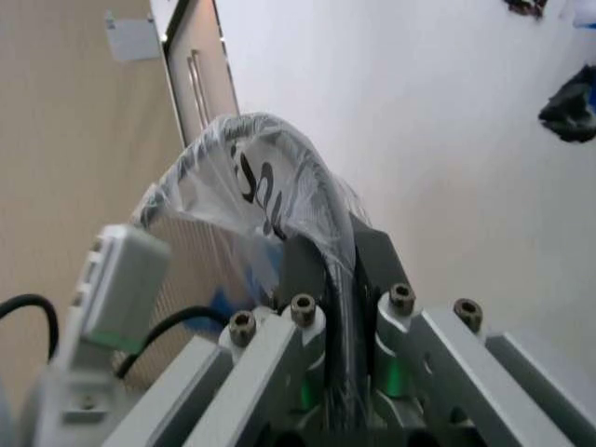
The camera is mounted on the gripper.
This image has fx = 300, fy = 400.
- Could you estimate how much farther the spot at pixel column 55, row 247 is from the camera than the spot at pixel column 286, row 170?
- ~154.8 centimetres
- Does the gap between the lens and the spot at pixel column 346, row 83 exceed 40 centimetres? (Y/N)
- Y
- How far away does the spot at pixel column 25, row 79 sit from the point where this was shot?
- ~165.5 centimetres
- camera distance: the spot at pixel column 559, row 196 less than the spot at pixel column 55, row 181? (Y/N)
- Y
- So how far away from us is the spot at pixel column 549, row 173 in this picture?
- ~38.6 centimetres
